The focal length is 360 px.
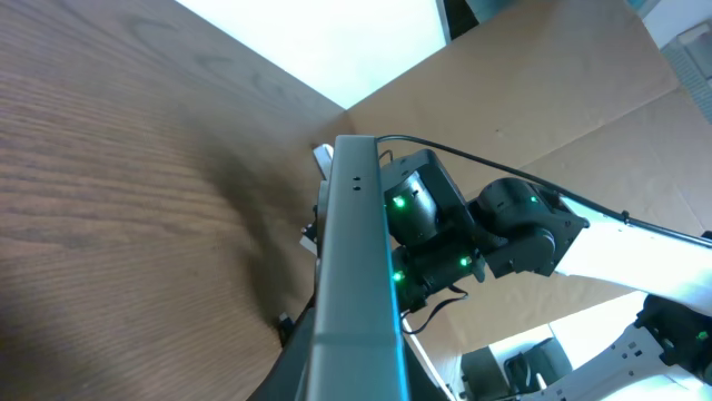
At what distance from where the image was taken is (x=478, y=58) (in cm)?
102.9

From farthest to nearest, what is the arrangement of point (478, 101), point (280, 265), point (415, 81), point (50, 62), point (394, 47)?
point (415, 81) > point (478, 101) > point (394, 47) > point (280, 265) > point (50, 62)

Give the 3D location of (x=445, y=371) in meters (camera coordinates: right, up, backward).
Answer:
(0.191, -0.379, -0.800)

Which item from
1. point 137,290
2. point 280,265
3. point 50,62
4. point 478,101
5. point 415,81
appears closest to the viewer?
point 137,290

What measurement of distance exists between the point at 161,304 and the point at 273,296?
0.138 metres

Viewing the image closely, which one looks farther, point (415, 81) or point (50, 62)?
point (415, 81)

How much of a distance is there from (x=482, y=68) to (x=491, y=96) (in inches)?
3.41

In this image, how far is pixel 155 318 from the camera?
26.3cm

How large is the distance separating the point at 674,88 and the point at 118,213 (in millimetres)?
1152

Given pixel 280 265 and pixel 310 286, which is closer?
pixel 280 265

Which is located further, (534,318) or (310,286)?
(534,318)

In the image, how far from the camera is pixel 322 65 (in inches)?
34.00

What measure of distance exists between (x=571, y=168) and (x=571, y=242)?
0.746 m

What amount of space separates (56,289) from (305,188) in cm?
41.5

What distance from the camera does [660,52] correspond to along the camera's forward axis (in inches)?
34.62

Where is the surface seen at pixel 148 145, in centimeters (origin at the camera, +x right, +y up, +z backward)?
(-19.9, 5.2, -33.8)

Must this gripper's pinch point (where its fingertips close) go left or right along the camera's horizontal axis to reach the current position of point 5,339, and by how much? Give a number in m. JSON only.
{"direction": "left", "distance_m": 0.183}

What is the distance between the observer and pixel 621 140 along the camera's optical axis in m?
0.898

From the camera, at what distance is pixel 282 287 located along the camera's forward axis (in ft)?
1.374

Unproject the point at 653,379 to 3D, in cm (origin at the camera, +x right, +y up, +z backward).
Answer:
(30.3, -18.4, -36.9)

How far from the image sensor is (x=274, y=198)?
1.641ft

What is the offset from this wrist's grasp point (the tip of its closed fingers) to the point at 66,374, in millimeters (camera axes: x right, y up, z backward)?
(-164, -64, -106)

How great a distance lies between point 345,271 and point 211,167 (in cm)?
37.0

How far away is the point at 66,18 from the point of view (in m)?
0.322

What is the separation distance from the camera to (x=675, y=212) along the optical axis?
0.848 m

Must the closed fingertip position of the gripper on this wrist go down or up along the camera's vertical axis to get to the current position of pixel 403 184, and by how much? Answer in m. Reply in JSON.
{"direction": "up", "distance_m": 0.047}

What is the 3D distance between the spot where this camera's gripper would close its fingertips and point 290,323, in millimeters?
323
